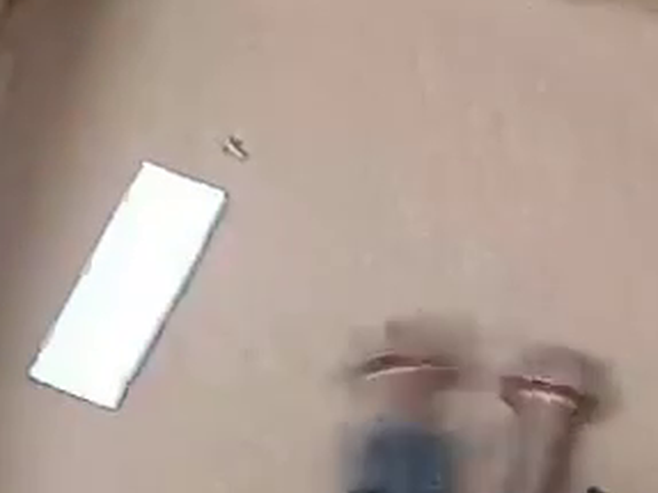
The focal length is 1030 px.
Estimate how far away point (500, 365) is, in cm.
21.3
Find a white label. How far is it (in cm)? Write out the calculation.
Location: (129, 283)
Endpoints: (69, 396), (189, 177)
Size in the image = sqrt((189 - 69)^2 + (396 - 177)^2) = 250 px
True size: about 5.2 cm
Depth = focal length * true size / size in the image = 1030 * 5.2 / 250 = 21.4 cm
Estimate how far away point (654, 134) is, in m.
0.24
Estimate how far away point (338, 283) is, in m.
0.21
